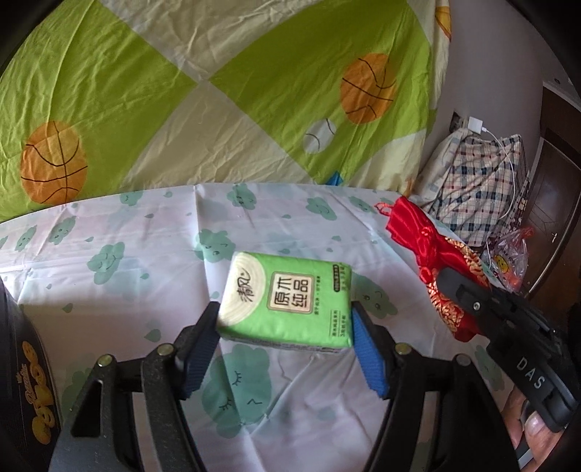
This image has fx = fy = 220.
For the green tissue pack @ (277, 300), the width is 2.5 inches.
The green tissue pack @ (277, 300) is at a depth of 4.2 inches.
